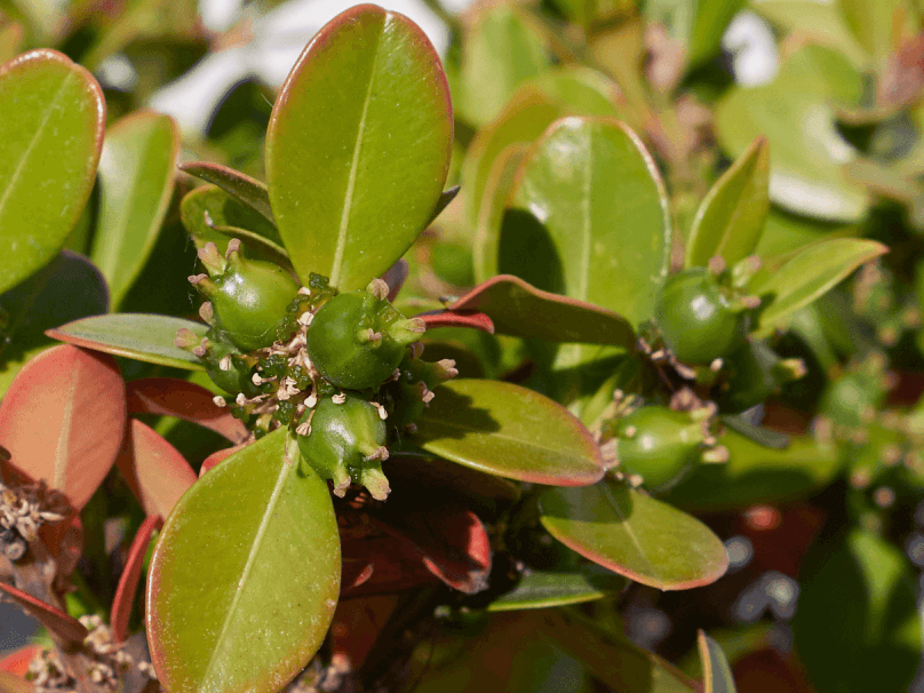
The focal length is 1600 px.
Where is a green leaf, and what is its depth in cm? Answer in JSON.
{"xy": [243, 580], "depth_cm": 11.7}
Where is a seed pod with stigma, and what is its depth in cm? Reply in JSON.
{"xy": [360, 337], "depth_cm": 11.1}
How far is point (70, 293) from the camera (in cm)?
14.4
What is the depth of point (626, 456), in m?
0.14
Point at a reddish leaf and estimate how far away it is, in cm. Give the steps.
Position in the image: (65, 420)
Endpoints: (66, 345), (71, 503)
Apparent span = sqrt((71 - 66)^2 + (503 - 345)^2) = 158 px
Actual span: about 1.3 cm
Distance from the camera = focal length * actual span / apparent span = 1600 * 1.3 / 158 = 13.2 cm
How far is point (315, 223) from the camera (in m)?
0.12
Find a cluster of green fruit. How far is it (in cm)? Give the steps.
Position in the image: (313, 363)
Endpoints: (194, 276), (403, 431)
Apparent span = sqrt((403 - 194)^2 + (431 - 276)^2) = 260 px
Actual span: about 1.9 cm
Distance from the camera = focal length * actual span / apparent span = 1600 * 1.9 / 260 = 11.7 cm
